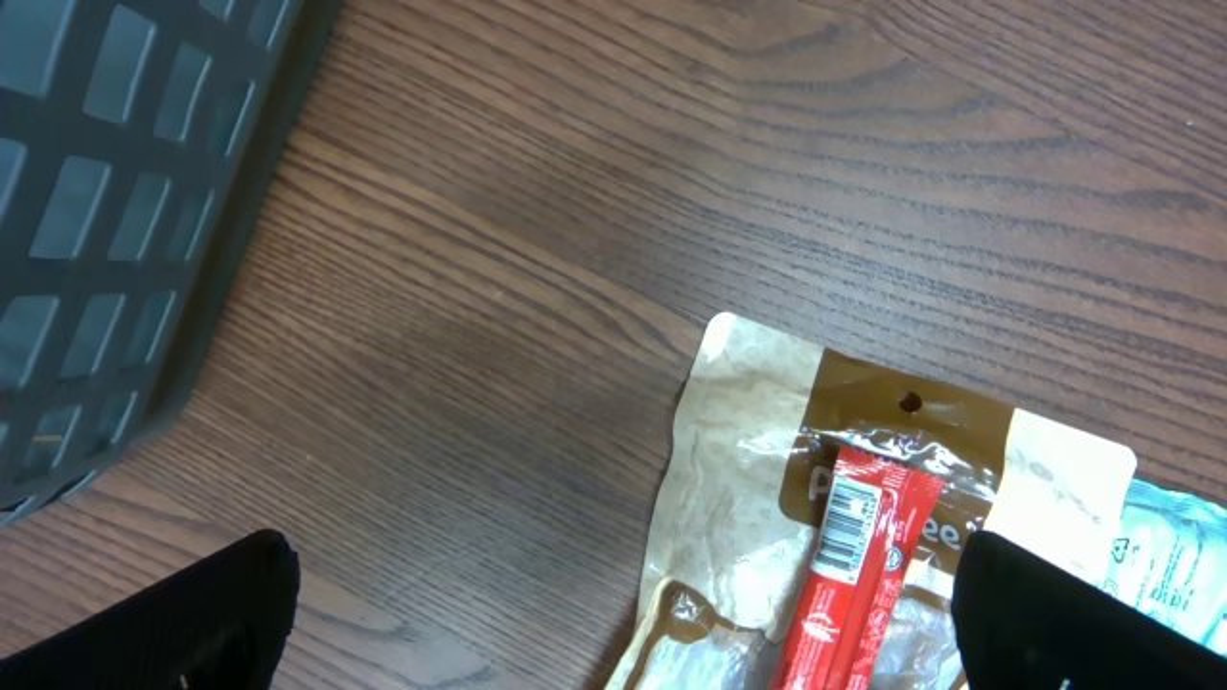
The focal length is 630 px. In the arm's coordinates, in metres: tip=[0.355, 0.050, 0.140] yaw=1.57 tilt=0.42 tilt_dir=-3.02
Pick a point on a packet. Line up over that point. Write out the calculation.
Packet: pixel (787, 401)
Going straight down, the gripper lands at: (633, 419)
Error right in the picture ≈ 0.059 m
Error up in the picture ≈ 0.008 m
Picture right, in the arm's axes = (cos(yaw), sin(yaw)) = (cos(1.57), sin(1.57)) = (0.001, 1.000)
Picture up, in the arm's axes = (-sin(yaw), cos(yaw)) = (-1.000, 0.001)
Move = error right · picture right + error up · picture up = 0.059 · (0.001, 1.000) + 0.008 · (-1.000, 0.001) = (-0.008, 0.059) m
New position = tip + move = (0.355, 0.050) + (-0.008, 0.059) = (0.347, 0.109) m
Distance to move = √((-0.008)² + 0.059²) = 0.060 m
Lined up before moving (within 0.02 m)? 0.060 ≥ 0.02, so no
